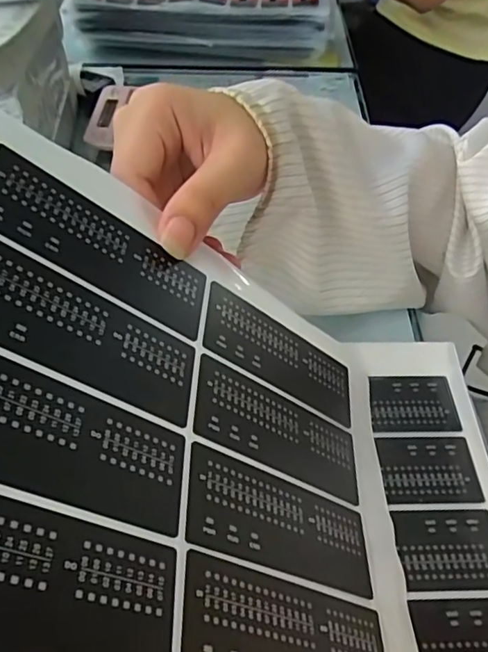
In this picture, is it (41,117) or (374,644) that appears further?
(41,117)

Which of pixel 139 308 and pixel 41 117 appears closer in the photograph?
pixel 139 308

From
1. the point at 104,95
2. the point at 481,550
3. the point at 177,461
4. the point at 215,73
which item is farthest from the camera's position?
the point at 215,73

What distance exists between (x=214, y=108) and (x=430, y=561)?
226 millimetres

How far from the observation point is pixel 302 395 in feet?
0.839

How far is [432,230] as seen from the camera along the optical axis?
37.2 centimetres

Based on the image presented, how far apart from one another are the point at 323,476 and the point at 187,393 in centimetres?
7.6

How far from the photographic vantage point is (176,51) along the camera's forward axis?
609 millimetres

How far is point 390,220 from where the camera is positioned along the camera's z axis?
0.322 m

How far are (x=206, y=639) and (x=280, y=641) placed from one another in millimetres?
30

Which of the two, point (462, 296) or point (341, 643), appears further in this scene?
point (462, 296)

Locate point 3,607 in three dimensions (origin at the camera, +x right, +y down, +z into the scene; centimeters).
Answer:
(-5.5, 6.5, 12.9)

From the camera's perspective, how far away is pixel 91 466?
0.542ft

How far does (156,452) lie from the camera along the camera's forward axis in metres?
0.184

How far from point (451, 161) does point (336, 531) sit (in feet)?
0.888

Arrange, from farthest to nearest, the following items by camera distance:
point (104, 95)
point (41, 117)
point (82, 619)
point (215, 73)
point (215, 73), point (104, 95), point (41, 117), point (82, 619)

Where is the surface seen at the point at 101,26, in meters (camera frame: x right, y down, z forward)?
(-0.153, -0.321, 0.598)

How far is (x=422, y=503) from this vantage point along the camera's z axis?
0.862ft

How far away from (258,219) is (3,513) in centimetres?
18.3

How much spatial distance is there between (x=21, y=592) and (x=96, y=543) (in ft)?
0.078

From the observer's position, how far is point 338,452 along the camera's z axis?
0.254 metres

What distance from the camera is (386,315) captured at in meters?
0.367

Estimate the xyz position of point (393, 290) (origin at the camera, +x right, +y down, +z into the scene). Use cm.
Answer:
(9.4, -2.2, 34.7)
